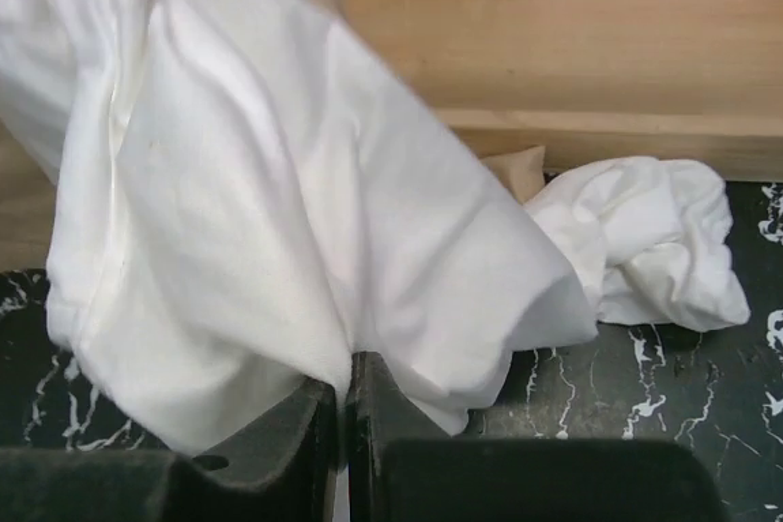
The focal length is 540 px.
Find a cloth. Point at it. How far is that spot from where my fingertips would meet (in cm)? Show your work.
Where the fingertips would meet: pixel (347, 362), depth ≈ 14.9 cm
Cloth: pixel (640, 225), depth ≈ 33.4 cm
Ahead = object depth - fingertip depth = 33.4 - 14.9 = 18.5 cm
Right of the fingertips ≈ 17.4 cm
Down from the fingertips ≈ -6.5 cm
Total distance = sqrt(ahead^2 + right^2 + down^2) = sqrt(18.5^2 + 17.4^2 + (-6.5)^2) = 26.2 cm
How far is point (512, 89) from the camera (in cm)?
43.9
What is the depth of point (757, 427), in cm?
33.4
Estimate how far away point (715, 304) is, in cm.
31.1
